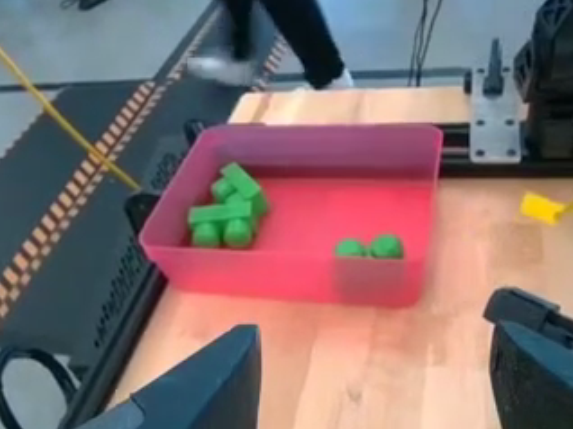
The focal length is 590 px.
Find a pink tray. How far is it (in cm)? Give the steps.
Position in the image: (346, 177)
Edges: (161, 200), (433, 217)
Size in pixels = sqrt((433 - 161)^2 + (217 - 200)^2) = 273 px
Actual size ≈ 26.0 cm
Depth = focal length * actual size / size in pixels = 590 * 26.0 / 273 = 56.2 cm
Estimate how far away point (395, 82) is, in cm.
236.8
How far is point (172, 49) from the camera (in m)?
2.90
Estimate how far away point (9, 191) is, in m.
2.24
